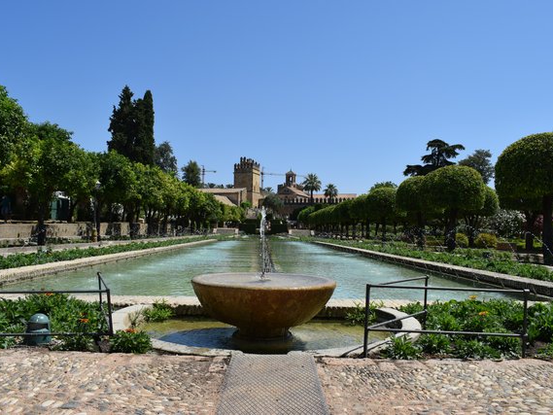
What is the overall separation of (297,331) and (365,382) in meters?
2.25

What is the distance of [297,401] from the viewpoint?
11.1 ft

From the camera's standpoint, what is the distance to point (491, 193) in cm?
3278

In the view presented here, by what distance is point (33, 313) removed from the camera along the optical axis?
18.6ft

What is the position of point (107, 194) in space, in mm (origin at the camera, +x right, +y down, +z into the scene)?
(-10001, -746, 29316)

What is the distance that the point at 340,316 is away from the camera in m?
7.00

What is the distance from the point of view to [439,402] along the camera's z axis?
3.52 meters

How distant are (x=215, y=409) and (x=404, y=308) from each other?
412cm

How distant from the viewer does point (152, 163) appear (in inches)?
1967

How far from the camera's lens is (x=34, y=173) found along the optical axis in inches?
858

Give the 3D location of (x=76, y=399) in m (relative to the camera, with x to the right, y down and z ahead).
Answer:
(-1.37, 1.32, 3.39)

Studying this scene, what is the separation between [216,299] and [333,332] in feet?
6.26

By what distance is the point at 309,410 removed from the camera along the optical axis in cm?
326

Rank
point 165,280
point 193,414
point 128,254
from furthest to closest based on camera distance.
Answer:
1. point 128,254
2. point 165,280
3. point 193,414

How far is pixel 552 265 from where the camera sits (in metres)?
15.5

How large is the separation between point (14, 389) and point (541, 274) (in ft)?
35.9

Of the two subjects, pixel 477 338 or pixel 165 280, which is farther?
pixel 165 280

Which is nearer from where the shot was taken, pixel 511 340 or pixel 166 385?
pixel 166 385

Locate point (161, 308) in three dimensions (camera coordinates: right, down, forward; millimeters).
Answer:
(-1550, 1366, 6706)

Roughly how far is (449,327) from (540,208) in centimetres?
2414

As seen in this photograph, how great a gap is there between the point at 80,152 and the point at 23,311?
1969cm

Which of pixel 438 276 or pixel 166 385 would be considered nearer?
pixel 166 385

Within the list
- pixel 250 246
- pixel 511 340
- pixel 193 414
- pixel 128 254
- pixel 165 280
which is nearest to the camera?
pixel 193 414
